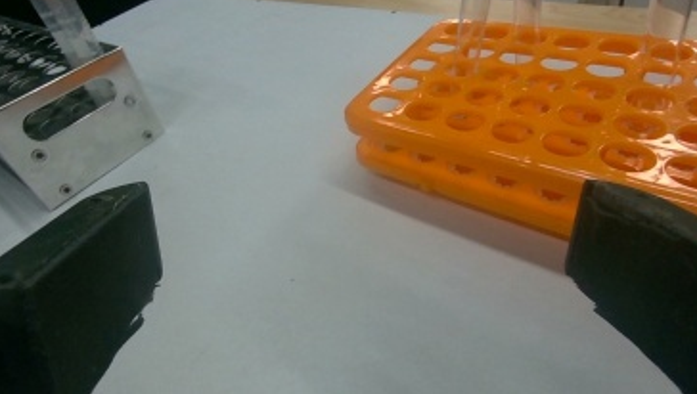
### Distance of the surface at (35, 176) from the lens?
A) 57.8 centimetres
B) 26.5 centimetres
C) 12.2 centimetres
B) 26.5 centimetres

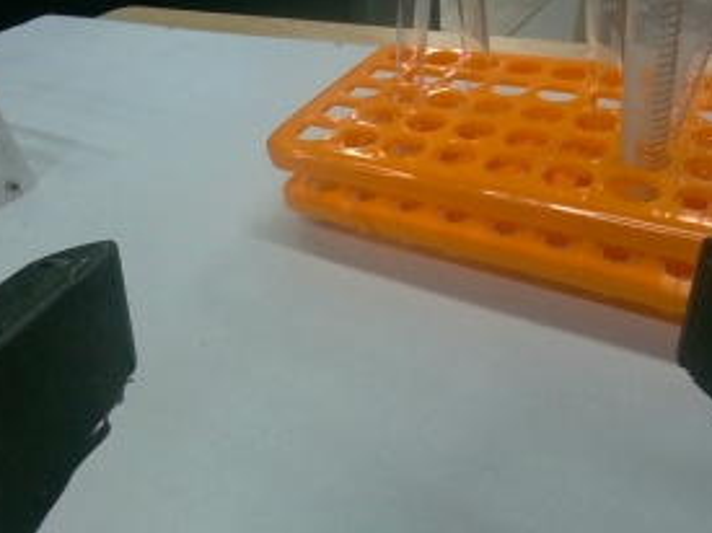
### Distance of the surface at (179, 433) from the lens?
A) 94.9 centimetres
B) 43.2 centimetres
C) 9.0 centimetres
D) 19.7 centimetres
D) 19.7 centimetres

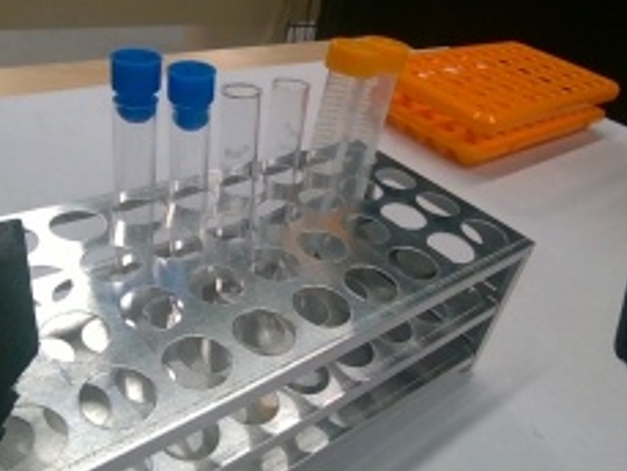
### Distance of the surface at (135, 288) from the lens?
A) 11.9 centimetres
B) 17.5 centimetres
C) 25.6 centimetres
B) 17.5 centimetres

